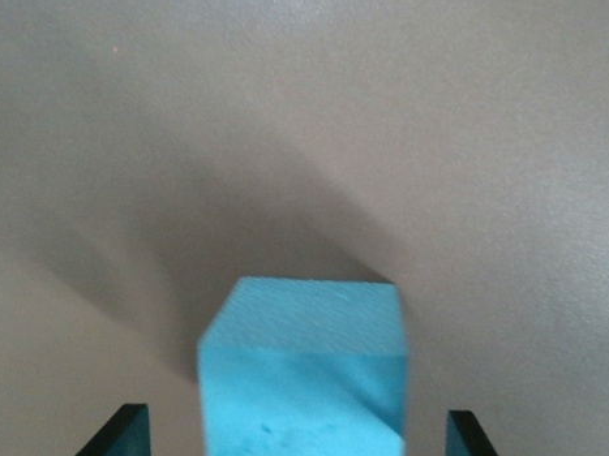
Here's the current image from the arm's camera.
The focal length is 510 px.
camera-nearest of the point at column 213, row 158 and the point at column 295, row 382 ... point at column 295, row 382
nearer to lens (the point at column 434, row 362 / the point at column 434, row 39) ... point at column 434, row 39
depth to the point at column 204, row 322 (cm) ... 20.4
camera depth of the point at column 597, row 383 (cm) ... 19.1
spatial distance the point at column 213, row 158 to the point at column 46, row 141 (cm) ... 6.4
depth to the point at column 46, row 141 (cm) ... 19.3
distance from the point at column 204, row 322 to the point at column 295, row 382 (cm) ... 7.4
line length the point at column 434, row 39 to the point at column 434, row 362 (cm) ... 12.0
